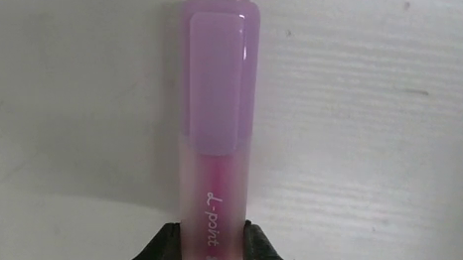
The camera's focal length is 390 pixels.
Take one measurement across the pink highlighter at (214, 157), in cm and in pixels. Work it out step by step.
Physical span ≈ 2.1 cm
Edges: (181, 157), (247, 158)
Span in pixels = sqrt((247 - 181)^2 + (158 - 157)^2) = 66 px
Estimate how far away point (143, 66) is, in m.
0.133
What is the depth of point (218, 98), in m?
0.111
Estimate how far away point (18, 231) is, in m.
0.161
